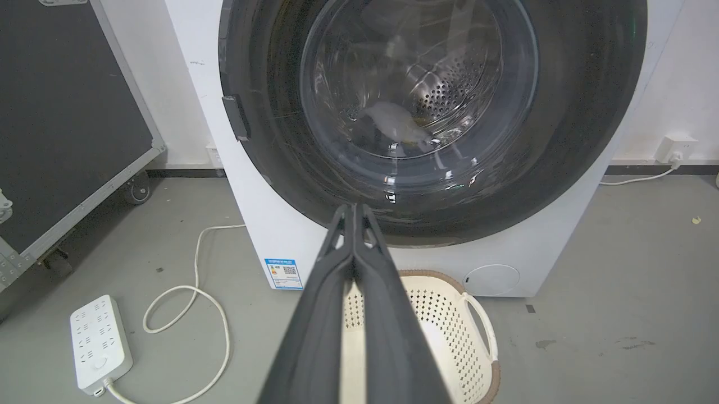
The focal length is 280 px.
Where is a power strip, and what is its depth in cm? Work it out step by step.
Position in the image: (101, 351)
Opposite edges: (74, 353), (126, 339)
Size in pixels = √((126 − 74)² + (353 − 339)²) = 54 px
Physical size ≈ 11.7 cm
Depth = focal length × physical size ÷ size in pixels = 280 × 11.7 ÷ 54 = 60.7 cm
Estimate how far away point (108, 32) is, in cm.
83.7
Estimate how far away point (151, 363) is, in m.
0.573
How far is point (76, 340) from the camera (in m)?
0.595
